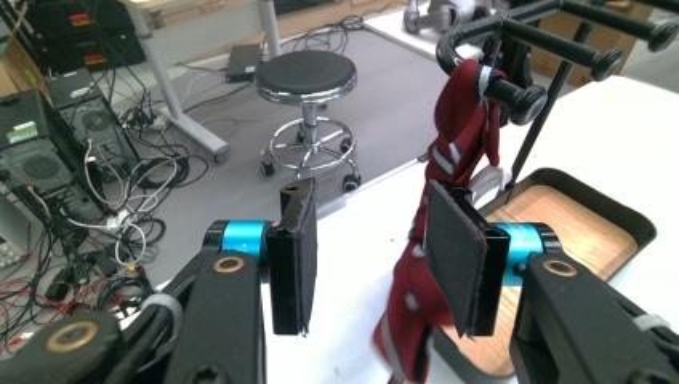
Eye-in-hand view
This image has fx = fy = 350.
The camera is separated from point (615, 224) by 29.4 cm.
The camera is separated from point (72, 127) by 118.3 cm.
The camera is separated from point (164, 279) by 104.6 cm.
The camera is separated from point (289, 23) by 238.9 cm.
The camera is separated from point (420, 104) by 171.0 cm.
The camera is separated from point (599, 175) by 35.6 cm.
